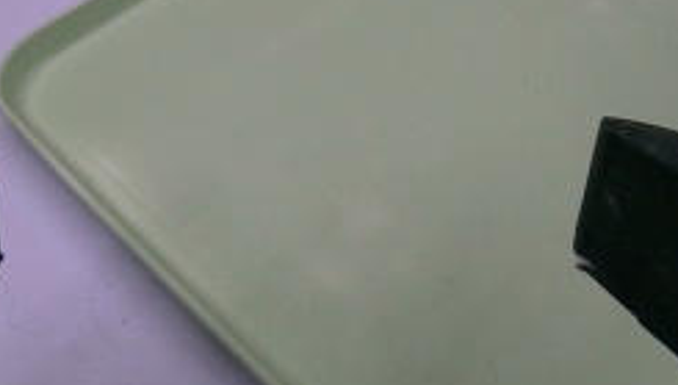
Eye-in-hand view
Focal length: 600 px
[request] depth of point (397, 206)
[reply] Around 19.9cm
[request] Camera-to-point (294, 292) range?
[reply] Around 18.0cm
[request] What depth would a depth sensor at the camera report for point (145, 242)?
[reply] Around 18.6cm
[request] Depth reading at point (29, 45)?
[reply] Around 22.6cm
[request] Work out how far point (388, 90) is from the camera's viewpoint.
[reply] Around 22.8cm
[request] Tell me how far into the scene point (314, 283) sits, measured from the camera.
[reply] Around 18.1cm
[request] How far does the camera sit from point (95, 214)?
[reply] Around 18.3cm
